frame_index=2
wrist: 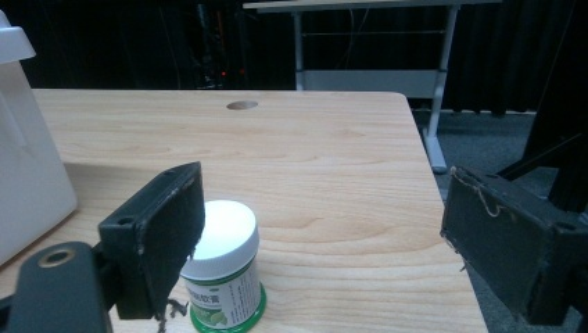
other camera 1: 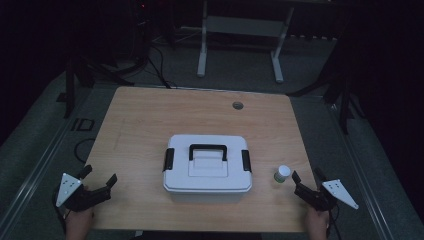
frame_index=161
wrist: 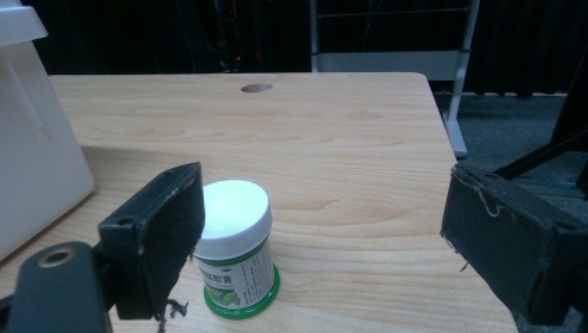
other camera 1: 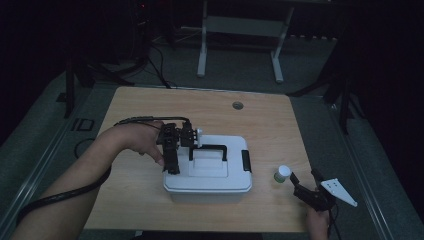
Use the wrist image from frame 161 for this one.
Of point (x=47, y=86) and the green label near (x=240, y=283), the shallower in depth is the green label near (x=240, y=283).
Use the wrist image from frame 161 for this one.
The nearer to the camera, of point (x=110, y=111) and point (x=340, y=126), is point (x=340, y=126).
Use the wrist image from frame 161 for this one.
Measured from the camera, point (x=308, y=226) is 19.4 cm away.
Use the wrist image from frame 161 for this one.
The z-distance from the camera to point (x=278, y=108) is 38.1 cm.
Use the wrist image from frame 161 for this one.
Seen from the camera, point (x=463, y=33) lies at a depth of 142.7 cm.
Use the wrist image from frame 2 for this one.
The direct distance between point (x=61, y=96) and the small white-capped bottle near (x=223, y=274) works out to 64.1 cm.
